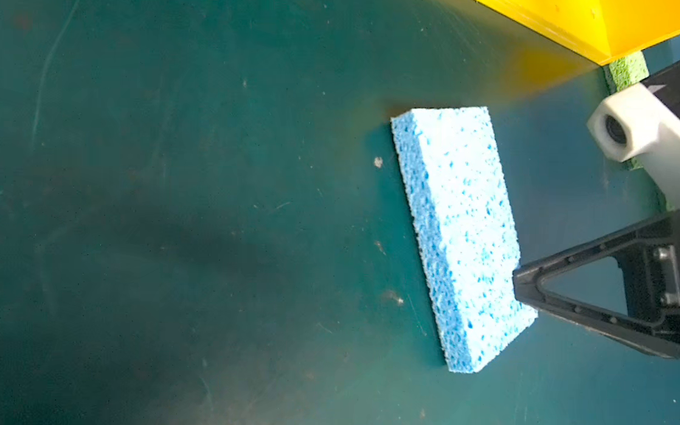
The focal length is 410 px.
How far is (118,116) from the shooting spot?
0.120m

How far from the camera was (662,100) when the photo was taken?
0.765ft

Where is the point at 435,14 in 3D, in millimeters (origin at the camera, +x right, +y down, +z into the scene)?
(55, -110, 252)

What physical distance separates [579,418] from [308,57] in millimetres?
281

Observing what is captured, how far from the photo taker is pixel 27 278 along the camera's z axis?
9.9 cm

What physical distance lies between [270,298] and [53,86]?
0.308 feet

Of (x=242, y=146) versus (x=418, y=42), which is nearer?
(x=242, y=146)

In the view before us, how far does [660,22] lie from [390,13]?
315 mm

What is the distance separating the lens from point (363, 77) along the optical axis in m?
0.200

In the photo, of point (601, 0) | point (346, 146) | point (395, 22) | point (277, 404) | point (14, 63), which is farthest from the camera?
point (601, 0)

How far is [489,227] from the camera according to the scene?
0.225m

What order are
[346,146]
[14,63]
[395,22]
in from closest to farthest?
[14,63]
[346,146]
[395,22]

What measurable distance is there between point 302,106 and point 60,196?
0.097 meters

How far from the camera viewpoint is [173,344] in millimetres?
122

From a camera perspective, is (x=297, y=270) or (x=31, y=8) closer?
(x=31, y=8)

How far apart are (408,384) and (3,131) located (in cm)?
17.6

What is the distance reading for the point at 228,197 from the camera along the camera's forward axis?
0.142 m

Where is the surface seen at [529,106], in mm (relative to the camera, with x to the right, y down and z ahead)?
(136, -72, 318)

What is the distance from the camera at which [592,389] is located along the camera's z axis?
0.314m

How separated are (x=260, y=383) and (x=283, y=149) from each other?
3.21 inches

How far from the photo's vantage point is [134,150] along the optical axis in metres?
0.122

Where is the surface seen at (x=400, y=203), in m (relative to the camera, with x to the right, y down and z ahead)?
(0.028, -0.004, 0.205)

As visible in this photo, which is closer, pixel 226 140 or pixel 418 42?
pixel 226 140
